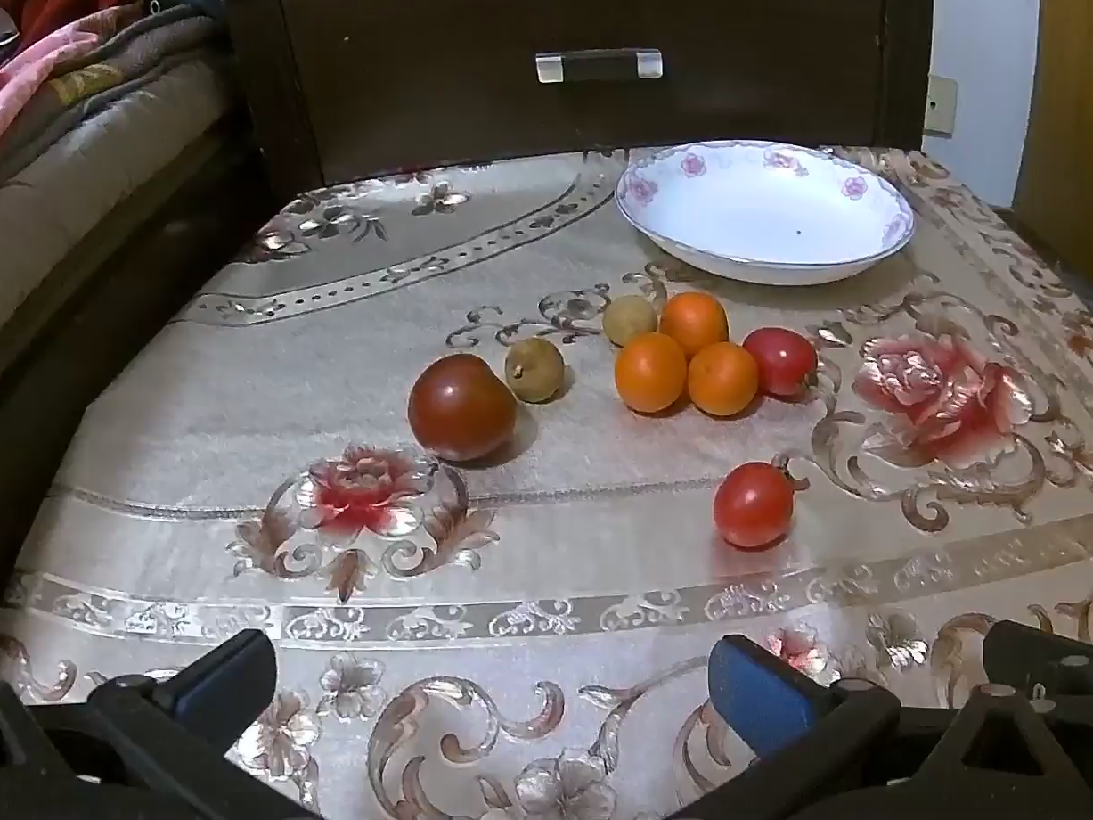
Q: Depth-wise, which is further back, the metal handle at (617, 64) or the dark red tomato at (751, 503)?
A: The metal handle, I'd say.
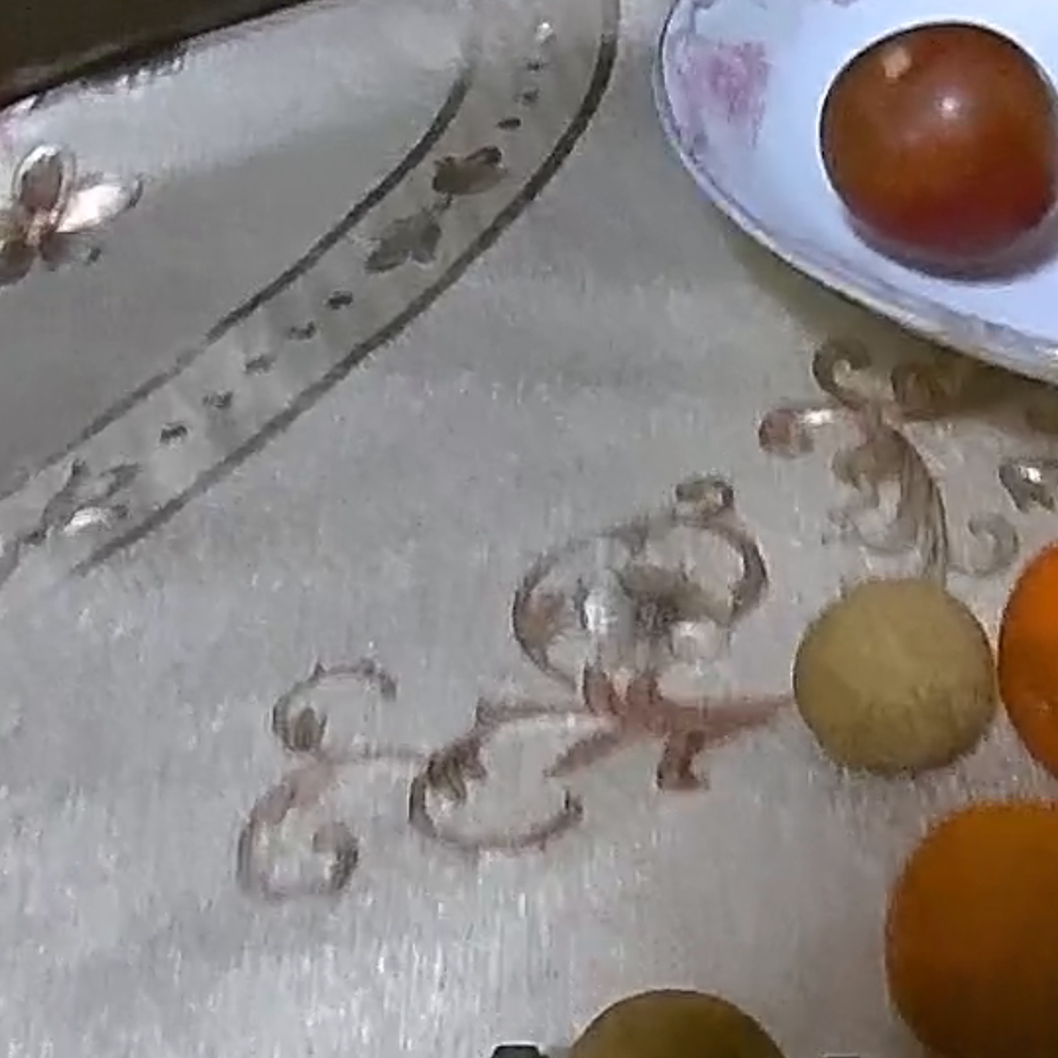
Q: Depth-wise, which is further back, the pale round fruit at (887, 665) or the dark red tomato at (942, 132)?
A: The dark red tomato, I'd say.
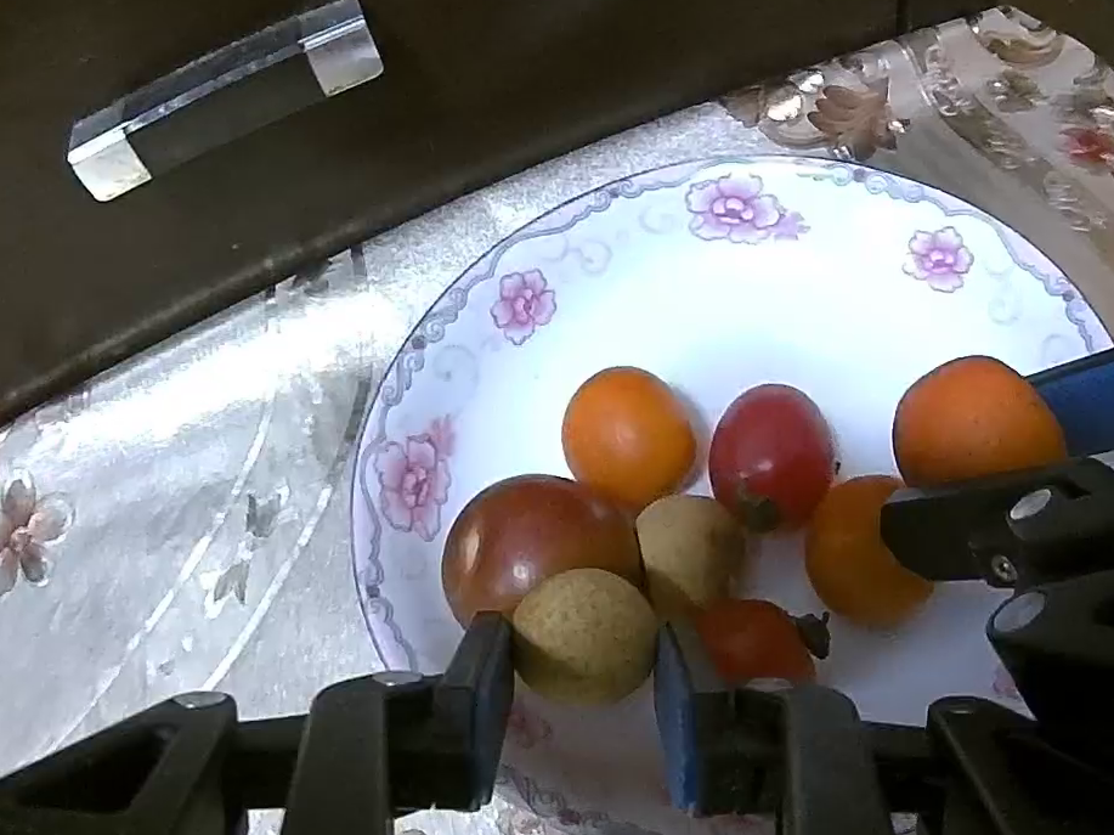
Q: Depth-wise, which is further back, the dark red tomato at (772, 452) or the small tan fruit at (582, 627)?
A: The dark red tomato, I'd say.
